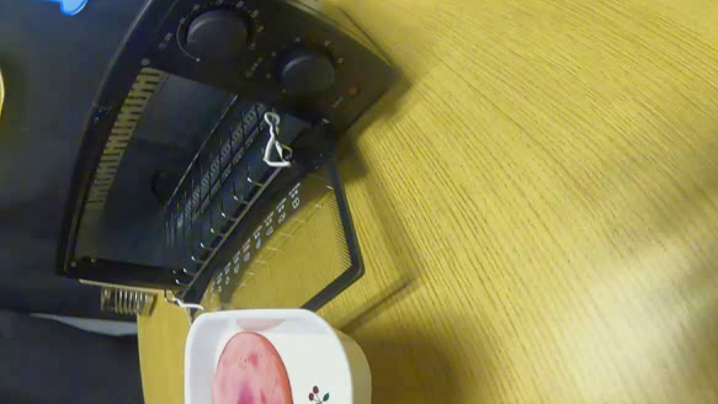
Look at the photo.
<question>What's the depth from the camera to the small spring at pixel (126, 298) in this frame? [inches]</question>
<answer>I'd say 25.7 inches.</answer>
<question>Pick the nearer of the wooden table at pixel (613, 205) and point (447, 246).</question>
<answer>Looks like the wooden table at pixel (613, 205).</answer>
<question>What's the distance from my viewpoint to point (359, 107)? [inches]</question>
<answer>Looks like 11.6 inches.</answer>
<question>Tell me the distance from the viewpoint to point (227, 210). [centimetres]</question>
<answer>The camera is 33.5 centimetres from point (227, 210).</answer>
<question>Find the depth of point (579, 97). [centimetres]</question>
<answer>About 18.9 centimetres from the camera.</answer>
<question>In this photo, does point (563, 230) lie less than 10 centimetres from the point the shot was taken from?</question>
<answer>No</answer>
